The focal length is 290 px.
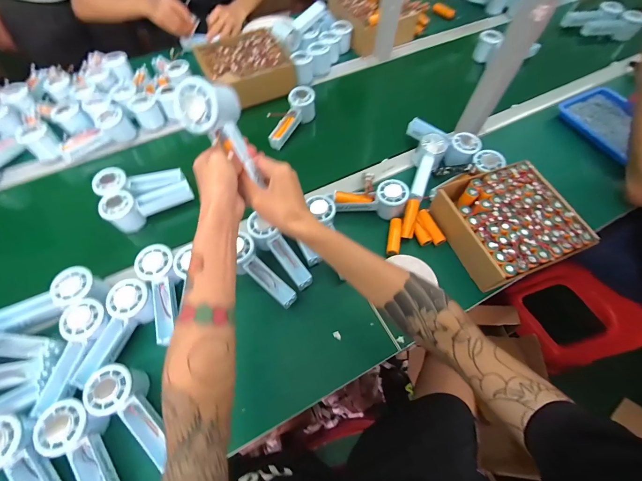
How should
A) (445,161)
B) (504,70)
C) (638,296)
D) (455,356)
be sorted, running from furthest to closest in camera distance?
(638,296)
(445,161)
(504,70)
(455,356)

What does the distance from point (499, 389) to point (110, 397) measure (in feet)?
1.465

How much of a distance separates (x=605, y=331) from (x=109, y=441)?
1.226 m

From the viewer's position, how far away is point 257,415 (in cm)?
47.1

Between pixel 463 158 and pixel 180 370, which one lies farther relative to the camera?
pixel 463 158

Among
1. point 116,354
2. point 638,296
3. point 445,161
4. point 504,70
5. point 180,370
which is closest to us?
point 180,370

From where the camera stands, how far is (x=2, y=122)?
624mm

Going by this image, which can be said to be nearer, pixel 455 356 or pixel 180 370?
pixel 180 370

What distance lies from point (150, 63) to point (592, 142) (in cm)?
108.3

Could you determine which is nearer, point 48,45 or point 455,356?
point 455,356

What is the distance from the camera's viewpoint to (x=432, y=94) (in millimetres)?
1004

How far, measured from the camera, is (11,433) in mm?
350

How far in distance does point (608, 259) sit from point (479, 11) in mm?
820

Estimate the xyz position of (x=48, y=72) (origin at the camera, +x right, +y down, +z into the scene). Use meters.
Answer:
(-0.691, -0.426, 0.736)

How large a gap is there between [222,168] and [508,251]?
0.437m

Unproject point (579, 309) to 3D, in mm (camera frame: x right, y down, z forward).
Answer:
(791, 213, 888)

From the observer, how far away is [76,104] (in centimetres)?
63.7

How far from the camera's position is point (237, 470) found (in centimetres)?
63.7

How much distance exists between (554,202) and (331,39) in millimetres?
650

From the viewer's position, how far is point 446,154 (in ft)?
2.020

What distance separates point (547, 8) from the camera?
17.23 inches

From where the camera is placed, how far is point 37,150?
61.0 centimetres

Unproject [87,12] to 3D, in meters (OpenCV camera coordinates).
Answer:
(-0.631, -0.618, 0.785)
